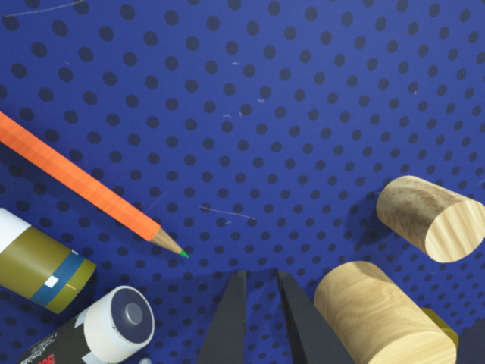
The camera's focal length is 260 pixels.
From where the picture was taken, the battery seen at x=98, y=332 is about twelve centimetres away.
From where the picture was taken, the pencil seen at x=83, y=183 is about twelve centimetres away.
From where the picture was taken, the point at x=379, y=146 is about fifteen centimetres away.
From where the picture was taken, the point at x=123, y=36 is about eleven centimetres away.
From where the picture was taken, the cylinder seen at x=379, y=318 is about thirteen centimetres away.
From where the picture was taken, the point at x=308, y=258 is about seventeen centimetres away.
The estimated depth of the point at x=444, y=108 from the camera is fifteen centimetres.
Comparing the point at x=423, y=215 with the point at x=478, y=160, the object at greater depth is the point at x=478, y=160.
